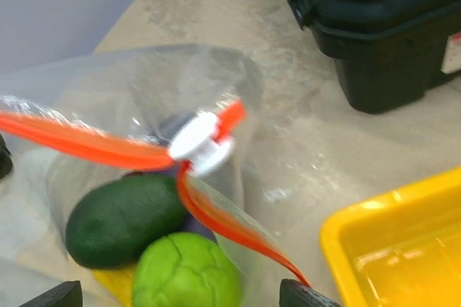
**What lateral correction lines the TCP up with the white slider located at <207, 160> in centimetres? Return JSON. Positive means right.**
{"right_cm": 0.9}

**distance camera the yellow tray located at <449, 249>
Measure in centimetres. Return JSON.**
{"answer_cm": 26.7}

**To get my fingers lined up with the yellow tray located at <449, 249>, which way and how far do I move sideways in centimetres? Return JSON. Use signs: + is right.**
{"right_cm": 18.1}

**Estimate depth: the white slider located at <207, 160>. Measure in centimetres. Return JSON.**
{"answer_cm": 10.6}

